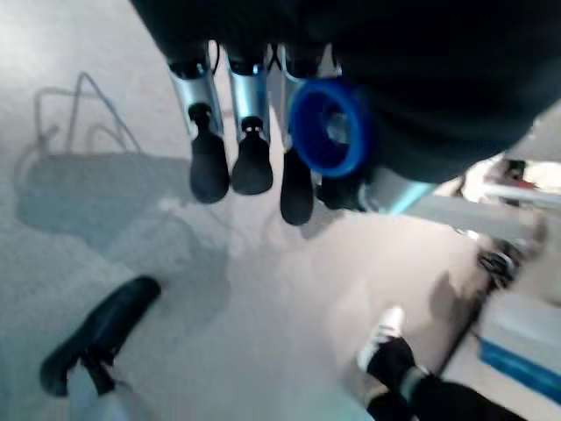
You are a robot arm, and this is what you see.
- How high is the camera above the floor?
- 0.472m.
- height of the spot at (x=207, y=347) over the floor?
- 0.000m.
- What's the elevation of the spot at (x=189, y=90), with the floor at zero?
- 0.353m.
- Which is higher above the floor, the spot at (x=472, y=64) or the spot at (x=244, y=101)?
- The spot at (x=472, y=64).
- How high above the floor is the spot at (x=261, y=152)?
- 0.365m.
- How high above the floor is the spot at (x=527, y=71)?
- 0.455m.
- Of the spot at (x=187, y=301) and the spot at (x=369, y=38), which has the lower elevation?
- The spot at (x=187, y=301).
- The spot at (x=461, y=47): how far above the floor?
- 0.447m.
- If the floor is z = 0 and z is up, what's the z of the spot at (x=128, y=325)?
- 0.028m.
